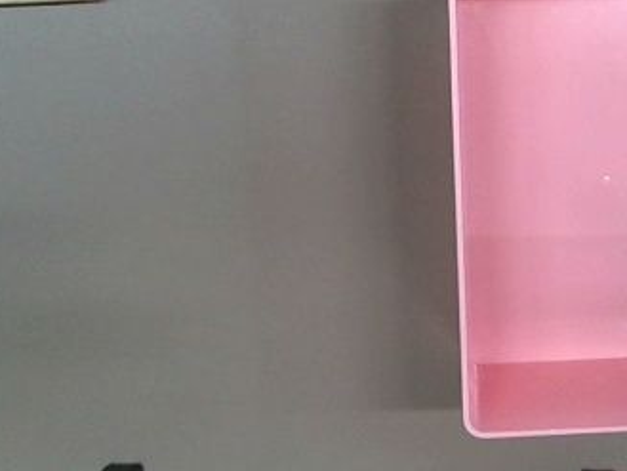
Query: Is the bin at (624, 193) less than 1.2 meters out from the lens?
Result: yes
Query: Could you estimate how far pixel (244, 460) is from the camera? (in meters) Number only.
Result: 0.656
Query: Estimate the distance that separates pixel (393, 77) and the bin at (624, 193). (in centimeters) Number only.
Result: 20.2
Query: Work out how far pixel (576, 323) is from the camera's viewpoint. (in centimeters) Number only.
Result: 58.3
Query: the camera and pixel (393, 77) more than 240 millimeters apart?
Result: yes
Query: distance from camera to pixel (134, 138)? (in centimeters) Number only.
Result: 59.3
